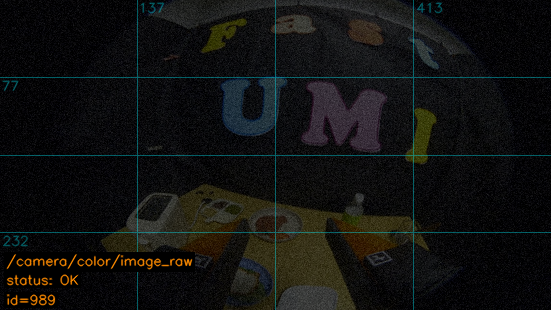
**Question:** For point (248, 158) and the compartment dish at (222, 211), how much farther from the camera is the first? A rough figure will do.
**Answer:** 7 inches.

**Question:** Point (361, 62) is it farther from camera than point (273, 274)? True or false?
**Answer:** True.

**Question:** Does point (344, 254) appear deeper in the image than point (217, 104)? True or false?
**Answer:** False.

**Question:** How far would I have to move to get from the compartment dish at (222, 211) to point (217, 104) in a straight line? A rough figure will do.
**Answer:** 23 inches.

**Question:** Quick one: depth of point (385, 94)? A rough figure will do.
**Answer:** 19 inches.

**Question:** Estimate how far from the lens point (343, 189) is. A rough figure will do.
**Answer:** 25 inches.

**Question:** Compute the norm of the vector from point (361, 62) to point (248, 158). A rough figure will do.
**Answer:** 29 inches.

